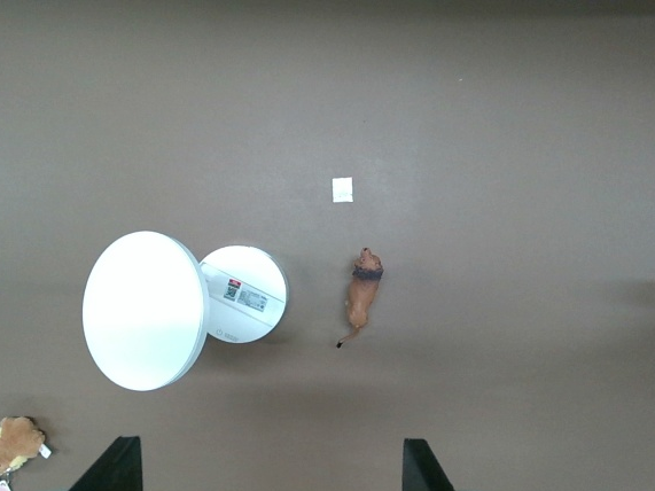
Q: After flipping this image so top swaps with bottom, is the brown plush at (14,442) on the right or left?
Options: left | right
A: left
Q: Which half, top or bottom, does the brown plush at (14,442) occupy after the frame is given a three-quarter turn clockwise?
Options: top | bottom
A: bottom
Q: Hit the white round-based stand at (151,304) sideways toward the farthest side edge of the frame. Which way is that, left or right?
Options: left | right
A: right
